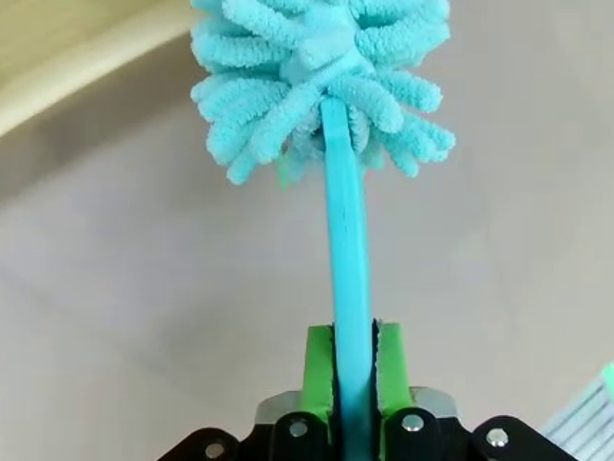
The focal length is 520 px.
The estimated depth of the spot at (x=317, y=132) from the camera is 137 millimetres.
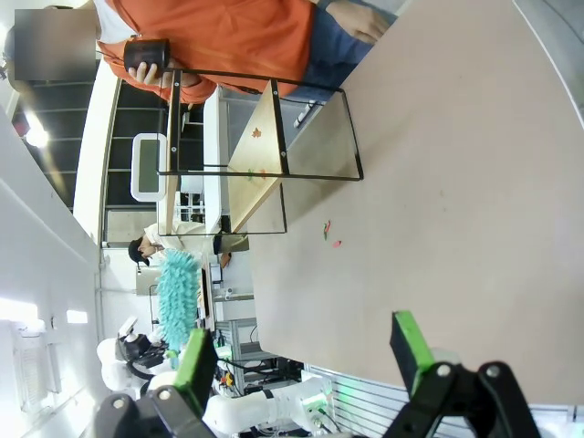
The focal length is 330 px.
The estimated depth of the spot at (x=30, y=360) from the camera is 2149 millimetres.
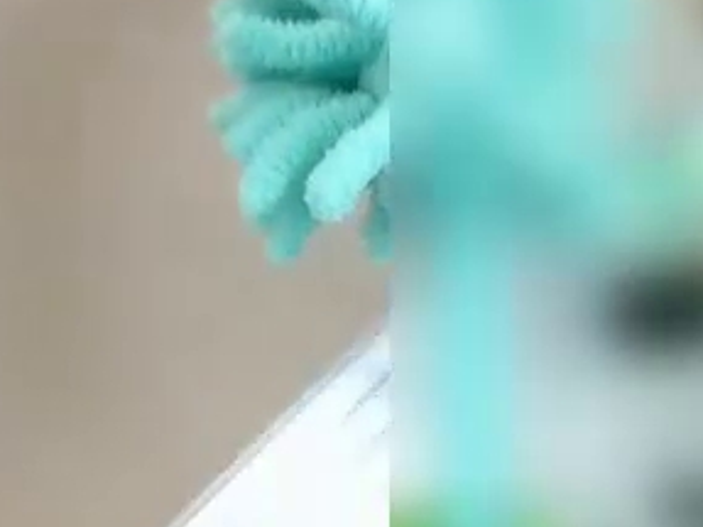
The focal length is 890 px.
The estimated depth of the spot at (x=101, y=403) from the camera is 445 millimetres.
